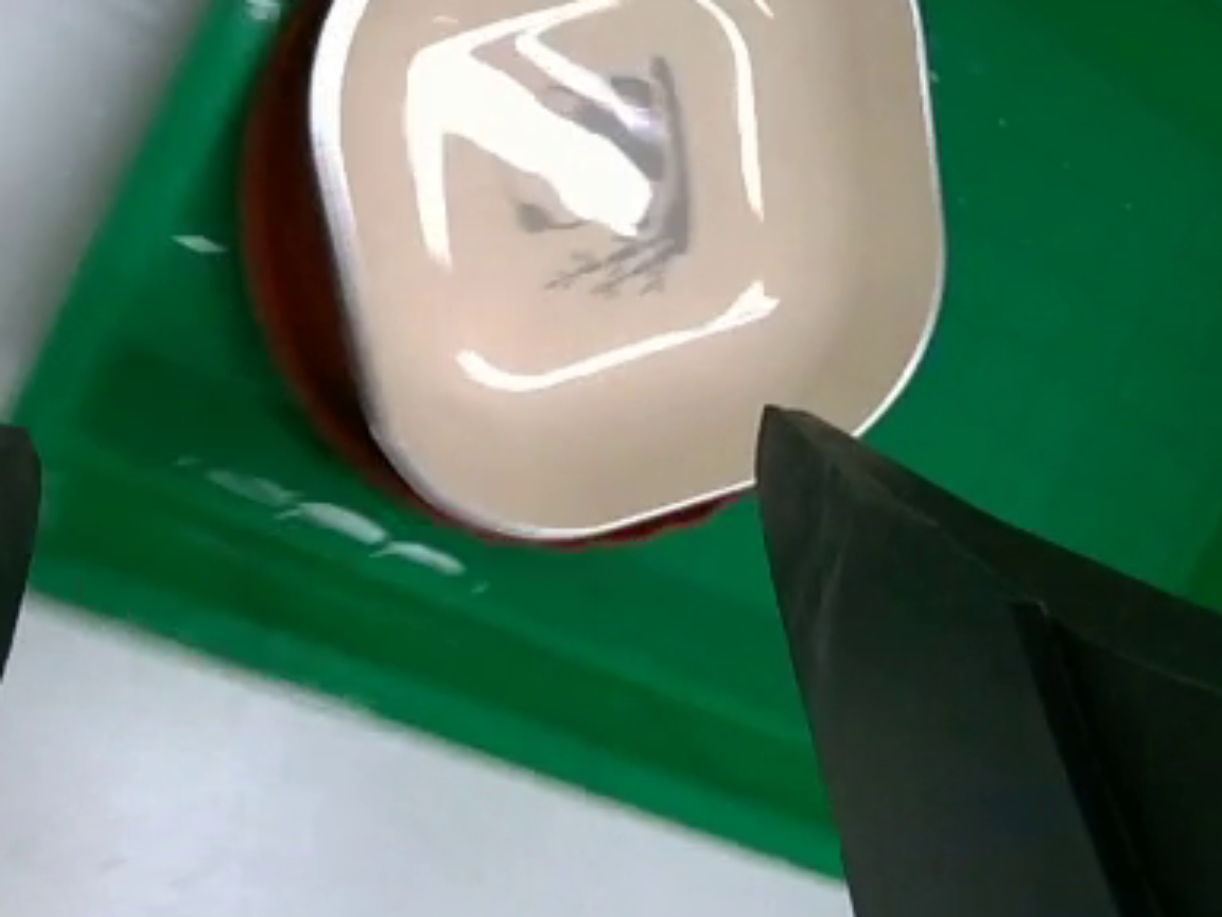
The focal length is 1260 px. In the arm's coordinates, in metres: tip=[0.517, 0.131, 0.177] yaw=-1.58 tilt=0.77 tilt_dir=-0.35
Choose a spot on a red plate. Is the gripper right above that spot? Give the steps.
Red plate: pixel (278, 163)
Going straight down, the gripper lands at: (217, 272)
Offset right in the image ≈ 0.010 m
Offset up in the image ≈ 0.026 m
Image right, in the arm's axes = (cos(yaw), sin(yaw)) = (cos(-1.58), sin(-1.58)) = (-0.009, -1.000)
Image up, in the arm's axes = (-sin(yaw), cos(yaw)) = (1.000, -0.009)
Move = offset right · image right + offset up · image up = 0.010 · (-0.009, -1.000) + 0.026 · (1.000, -0.009) = (0.026, -0.010) m
Goal = tip + move = (0.517, 0.131) + (0.026, -0.010) = (0.543, 0.121) m
Length of the move = √(0.026² + (-0.010)²) = 0.028 m
Lined up (within 0.02 m)? 0.028 ≥ 0.02, so no
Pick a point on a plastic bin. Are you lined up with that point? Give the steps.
Plastic bin: pixel (1134, 339)
Going straight down, the gripper lands at: (217, 272)
Offset right in the image ≈ 0.268 m
Offset up in the image ≈ -0.035 m
Image right, in the arm's axes = (cos(yaw), sin(yaw)) = (cos(-1.58), sin(-1.58)) = (-0.009, -1.000)
Image up, in the arm's axes = (-sin(yaw), cos(yaw)) = (1.000, -0.009)
Move = offset right · image right + offset up · image up = 0.268 · (-0.009, -1.000) + (-0.035) · (1.000, -0.009) = (-0.037, -0.268) m
Goal = tip + move = (0.517, 0.131) + (-0.037, -0.268) = (0.480, -0.137) m
Length of the move = √((-0.037)² + (-0.268)²) = 0.271 m
Lined up (within 0.02 m)? 0.271 ≥ 0.02, so no
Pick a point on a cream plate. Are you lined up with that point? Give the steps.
Cream plate: pixel (625, 192)
Going straight down, the gripper lands at: (217, 272)
Offset right in the image ≈ 0.092 m
Offset up in the image ≈ 0.017 m
Image right, in the arm's axes = (cos(yaw), sin(yaw)) = (cos(-1.58), sin(-1.58)) = (-0.009, -1.000)
Image up, in the arm's axes = (-sin(yaw), cos(yaw)) = (1.000, -0.009)
Move = offset right · image right + offset up · image up = 0.092 · (-0.009, -1.000) + 0.017 · (1.000, -0.009) = (0.016, -0.092) m
Goal = tip + move = (0.517, 0.131) + (0.016, -0.092) = (0.533, 0.039) m
Length of the move = √(0.016² + (-0.092)²) = 0.093 m
Lined up (within 0.02 m)? 0.093 ≥ 0.02, so no
